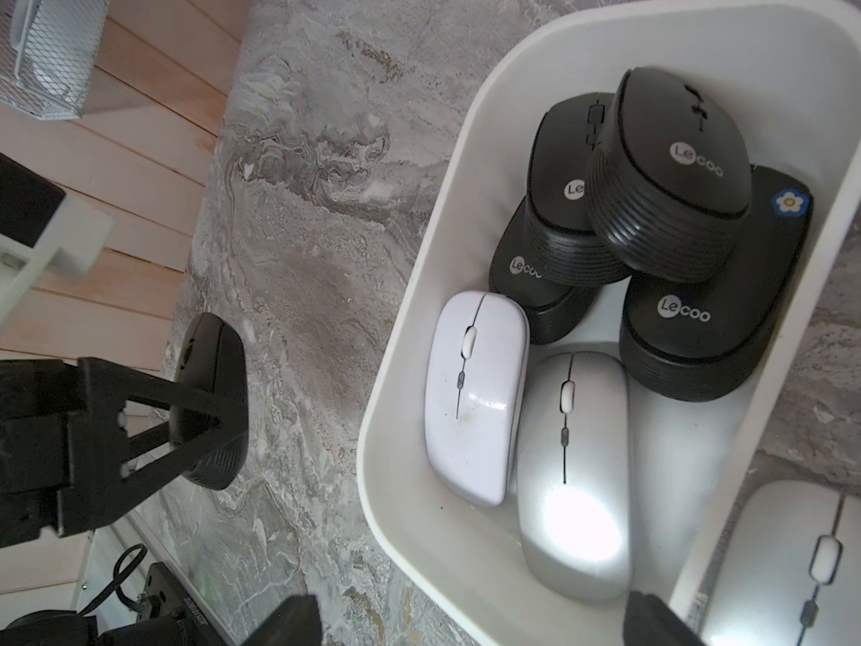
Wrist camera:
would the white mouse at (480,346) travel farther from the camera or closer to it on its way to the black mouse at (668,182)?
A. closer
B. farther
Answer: A
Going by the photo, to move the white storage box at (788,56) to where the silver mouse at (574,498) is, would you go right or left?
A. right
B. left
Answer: B
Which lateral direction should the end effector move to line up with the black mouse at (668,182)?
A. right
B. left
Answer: A
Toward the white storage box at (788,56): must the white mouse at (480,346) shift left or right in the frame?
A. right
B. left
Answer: A
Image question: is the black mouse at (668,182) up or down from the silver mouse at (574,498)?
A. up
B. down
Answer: A
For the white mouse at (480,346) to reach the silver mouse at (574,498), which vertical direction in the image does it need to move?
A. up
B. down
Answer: B
